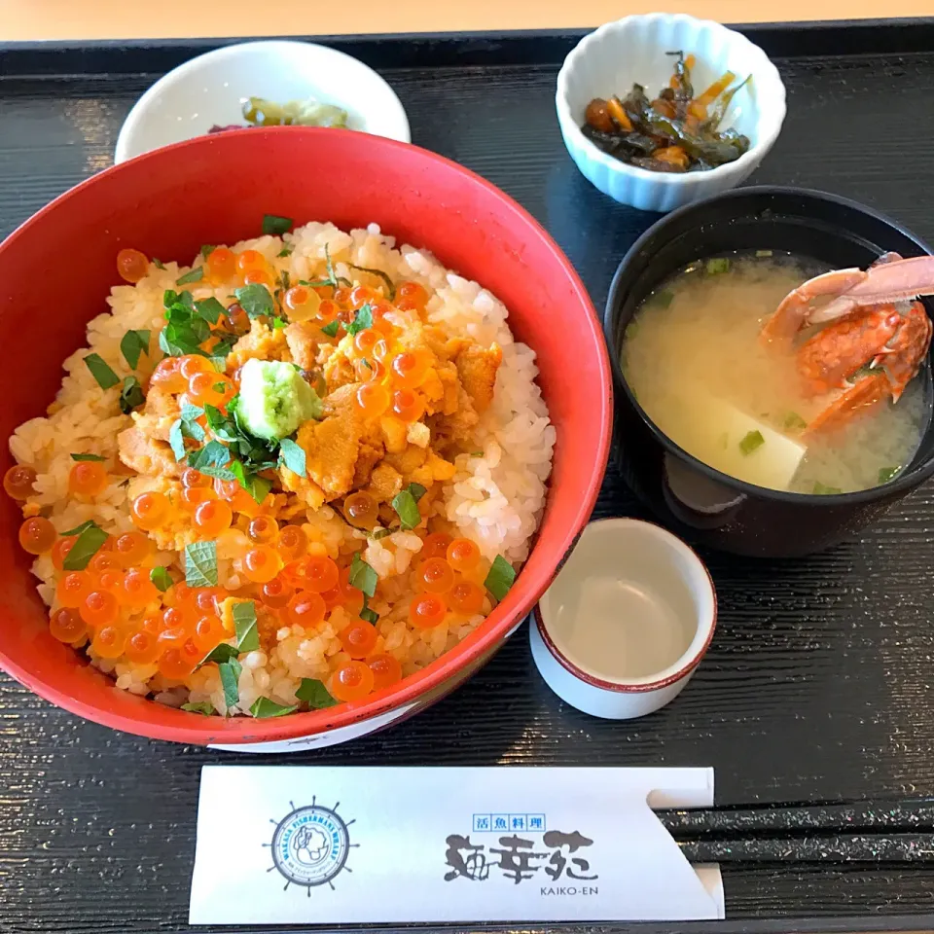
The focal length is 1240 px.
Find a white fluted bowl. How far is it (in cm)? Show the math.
Position in the image: (654, 71)
Edge pixels: (555, 100), (784, 102)
Size in the image = √((784 - 555)² + (102 - 100)²) = 229 px
Physical size ≈ 8.2 cm
Distance from the camera = focal length · physical size / size in the image = 1240 · 8.2 / 229 = 44.4 cm
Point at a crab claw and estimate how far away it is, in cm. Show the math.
Position in the image: (802, 304)
Edge pixels: (761, 339), (932, 257)
Size in the image = √((932 - 761)² + (339 - 257)²) = 190 px
Physical size ≈ 6.0 cm
Distance from the camera = focal length · physical size / size in the image = 1240 · 6.0 / 190 = 39.2 cm
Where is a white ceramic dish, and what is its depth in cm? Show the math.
Position in the image: (257, 79)
Edge pixels: (134, 105), (385, 82)
Size in the image = √((385 - 134)² + (105 - 82)²) = 252 px
Physical size ≈ 9.3 cm
Distance from the camera = focal length · physical size / size in the image = 1240 · 9.3 / 252 = 45.8 cm
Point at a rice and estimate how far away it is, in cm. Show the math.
Position in the image: (461, 503)
Edge pixels: (25, 515), (551, 429)
Size in the image = √((551 - 25)² + (515 - 429)²) = 533 px
Physical size ≈ 15.5 cm
Distance from the camera = focal length · physical size / size in the image = 1240 · 15.5 / 533 = 36.1 cm
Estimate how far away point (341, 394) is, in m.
0.347
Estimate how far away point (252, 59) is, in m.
0.463
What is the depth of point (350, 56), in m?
0.468
